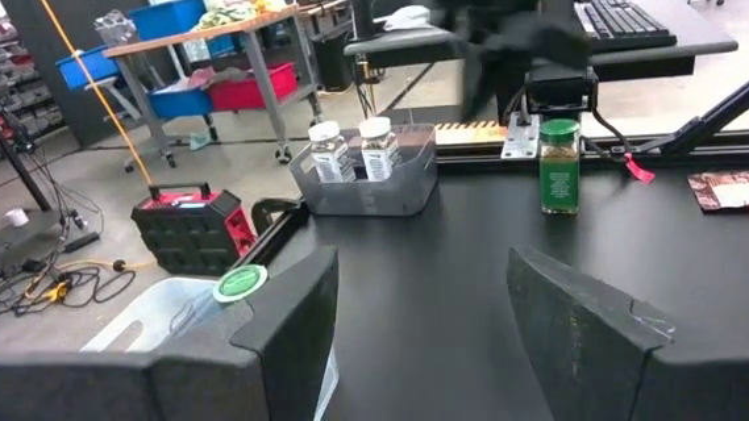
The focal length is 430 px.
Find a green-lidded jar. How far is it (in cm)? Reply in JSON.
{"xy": [561, 129], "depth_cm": 47.6}
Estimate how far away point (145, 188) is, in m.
3.346
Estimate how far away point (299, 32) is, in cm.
341.9
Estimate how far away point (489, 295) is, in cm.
42.2
